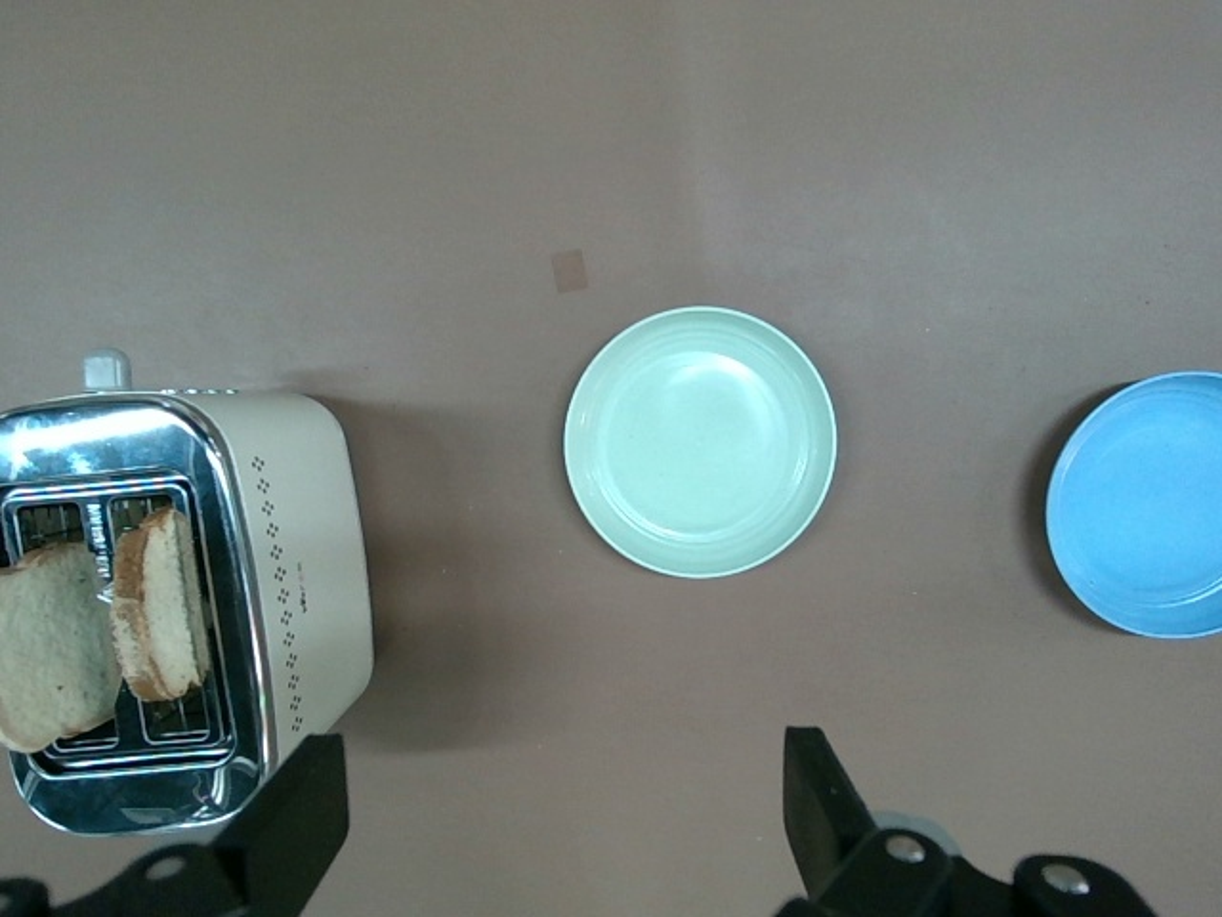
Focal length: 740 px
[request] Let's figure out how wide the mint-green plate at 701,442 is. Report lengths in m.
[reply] Roughly 0.20 m.
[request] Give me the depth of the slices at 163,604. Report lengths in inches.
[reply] Roughly 15 in.
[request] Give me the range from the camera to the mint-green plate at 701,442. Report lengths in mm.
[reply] Roughly 560 mm.
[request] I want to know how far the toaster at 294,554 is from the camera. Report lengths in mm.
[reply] Roughly 456 mm.
